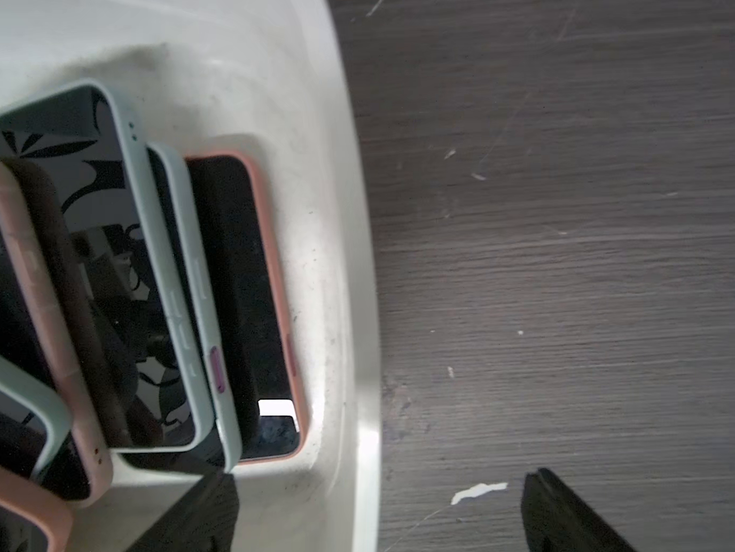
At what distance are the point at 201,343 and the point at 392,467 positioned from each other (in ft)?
0.40

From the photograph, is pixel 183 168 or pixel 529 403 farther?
pixel 529 403

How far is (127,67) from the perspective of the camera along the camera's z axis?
0.558 feet

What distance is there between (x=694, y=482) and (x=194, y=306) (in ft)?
0.93

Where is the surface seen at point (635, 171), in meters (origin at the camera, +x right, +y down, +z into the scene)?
(0.131, -0.047, 0.166)

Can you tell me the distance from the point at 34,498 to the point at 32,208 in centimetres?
11.5

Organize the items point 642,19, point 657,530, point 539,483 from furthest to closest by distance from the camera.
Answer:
point 657,530, point 642,19, point 539,483

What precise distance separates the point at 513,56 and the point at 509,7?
0.77 inches

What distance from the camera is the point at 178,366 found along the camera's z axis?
16.7 cm

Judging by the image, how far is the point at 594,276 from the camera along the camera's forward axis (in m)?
0.18

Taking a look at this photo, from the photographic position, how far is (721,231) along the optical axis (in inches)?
6.58

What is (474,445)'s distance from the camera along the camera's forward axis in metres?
0.20

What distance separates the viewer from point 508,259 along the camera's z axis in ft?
0.58

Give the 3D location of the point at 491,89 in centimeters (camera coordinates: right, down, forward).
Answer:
(5.9, -8.2, 16.6)

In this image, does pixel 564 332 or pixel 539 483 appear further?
pixel 564 332

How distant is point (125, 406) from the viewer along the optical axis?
6.91 inches

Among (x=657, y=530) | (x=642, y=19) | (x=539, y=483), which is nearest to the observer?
(x=539, y=483)

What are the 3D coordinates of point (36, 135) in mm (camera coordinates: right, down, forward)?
(-135, -54, 157)

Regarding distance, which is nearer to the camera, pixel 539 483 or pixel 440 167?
pixel 539 483

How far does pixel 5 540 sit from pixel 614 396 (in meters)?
0.29

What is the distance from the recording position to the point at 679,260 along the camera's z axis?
0.561 ft

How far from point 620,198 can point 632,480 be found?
0.15 meters

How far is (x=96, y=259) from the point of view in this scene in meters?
0.16
